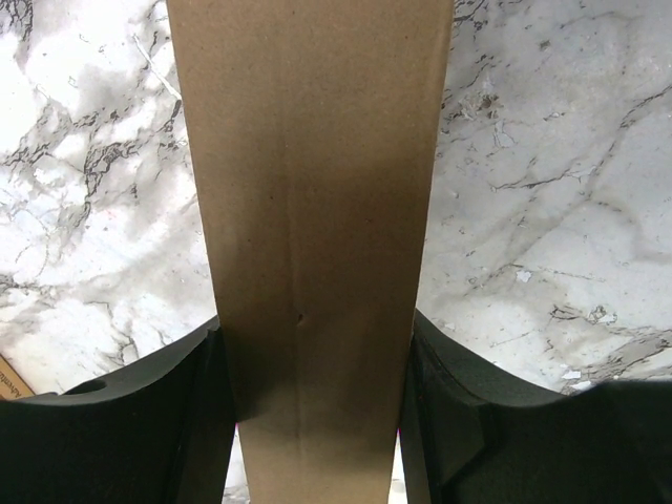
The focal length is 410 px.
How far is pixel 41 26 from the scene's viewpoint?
6.72 inches

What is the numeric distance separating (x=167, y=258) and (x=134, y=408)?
0.171 metres

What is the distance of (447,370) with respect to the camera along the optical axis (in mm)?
83

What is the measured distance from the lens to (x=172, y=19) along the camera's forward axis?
0.265ft

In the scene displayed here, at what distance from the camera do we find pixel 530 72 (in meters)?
0.148

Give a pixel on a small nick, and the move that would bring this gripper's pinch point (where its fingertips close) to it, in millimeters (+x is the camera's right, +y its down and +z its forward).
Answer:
[301,318], offset (-3, -2, -39)

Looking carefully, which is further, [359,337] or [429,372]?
[359,337]

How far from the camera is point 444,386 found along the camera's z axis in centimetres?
7.5

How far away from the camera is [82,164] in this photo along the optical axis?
0.658 feet

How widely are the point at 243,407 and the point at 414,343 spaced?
59 mm

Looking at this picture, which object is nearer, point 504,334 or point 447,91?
point 447,91

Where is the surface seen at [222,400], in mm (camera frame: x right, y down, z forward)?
(-31, 38, 109)

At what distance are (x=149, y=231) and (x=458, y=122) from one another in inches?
6.29

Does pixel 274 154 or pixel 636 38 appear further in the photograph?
pixel 636 38

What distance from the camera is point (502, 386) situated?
70 mm

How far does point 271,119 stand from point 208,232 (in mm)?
32

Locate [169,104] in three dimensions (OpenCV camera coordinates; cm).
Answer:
(-7.4, -6.6, 17.8)

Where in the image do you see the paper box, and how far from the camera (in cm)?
[310, 158], 9.0 cm

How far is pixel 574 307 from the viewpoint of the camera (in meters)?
0.192
